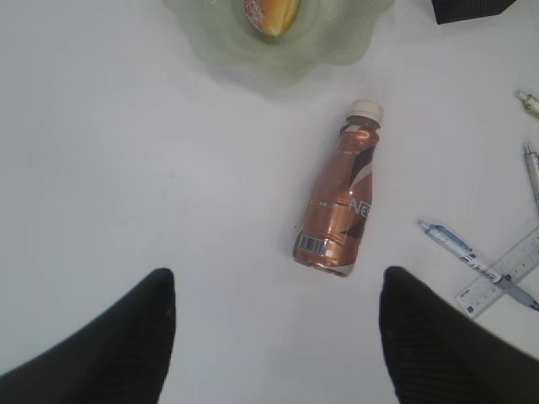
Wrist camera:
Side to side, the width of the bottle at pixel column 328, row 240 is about 4.9 cm.
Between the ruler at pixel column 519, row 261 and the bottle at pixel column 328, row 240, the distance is 20.5 cm.
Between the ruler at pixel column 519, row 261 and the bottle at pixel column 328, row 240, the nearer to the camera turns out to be the bottle.
